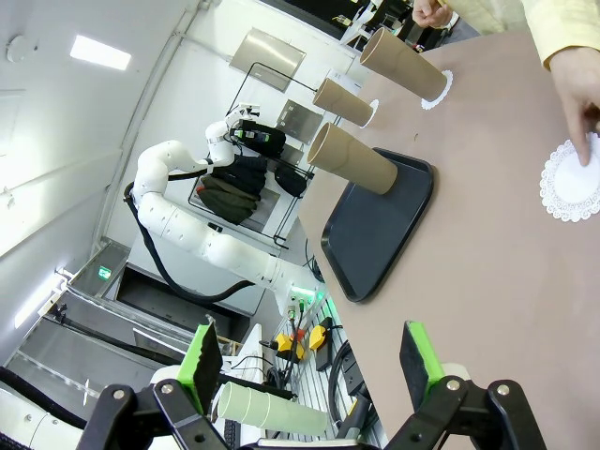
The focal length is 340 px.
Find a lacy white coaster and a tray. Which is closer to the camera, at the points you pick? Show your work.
Lacy white coaster: pixel (569, 192), depth ≈ 25.6 cm
Tray: pixel (369, 227), depth ≈ 63.7 cm
Compare the depths: 25.6 < 63.7
Closer: lacy white coaster
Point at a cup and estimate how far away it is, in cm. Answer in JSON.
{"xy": [388, 56], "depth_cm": 52.3}
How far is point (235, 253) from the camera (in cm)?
102.1
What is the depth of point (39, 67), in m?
1.668
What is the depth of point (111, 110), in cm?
304.1
